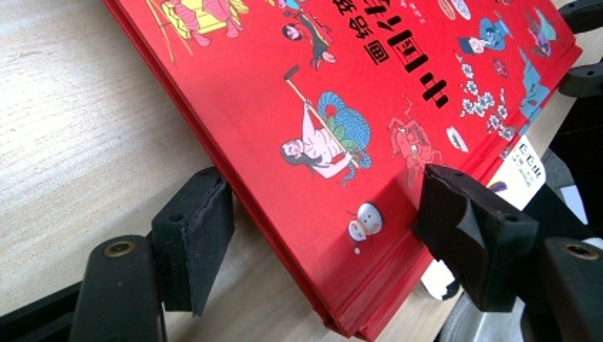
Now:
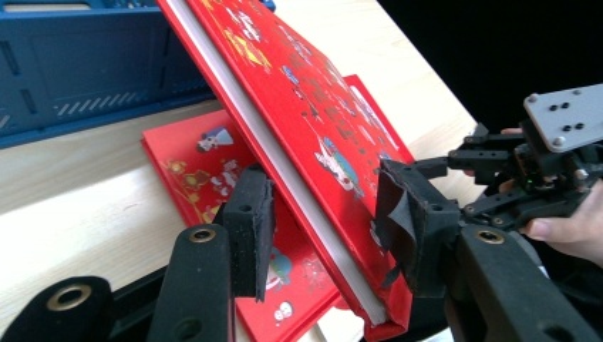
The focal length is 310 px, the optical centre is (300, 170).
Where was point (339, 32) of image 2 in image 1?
out of view
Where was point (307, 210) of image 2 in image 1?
moved
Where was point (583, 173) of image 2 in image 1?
out of view
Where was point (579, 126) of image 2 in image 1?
out of view
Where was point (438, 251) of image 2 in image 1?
on the gripper
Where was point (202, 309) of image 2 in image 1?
on the gripper
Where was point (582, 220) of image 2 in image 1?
out of view
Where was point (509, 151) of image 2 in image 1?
out of view
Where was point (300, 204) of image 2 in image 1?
moved
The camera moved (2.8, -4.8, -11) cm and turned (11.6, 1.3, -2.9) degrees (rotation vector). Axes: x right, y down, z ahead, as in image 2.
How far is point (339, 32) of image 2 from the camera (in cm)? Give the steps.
Match in image 1: out of view, so can't triangulate
Depth: about 43.5 cm
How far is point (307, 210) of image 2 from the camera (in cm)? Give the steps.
Match in image 1: it moved, so can't triangulate
Depth: about 9.2 cm
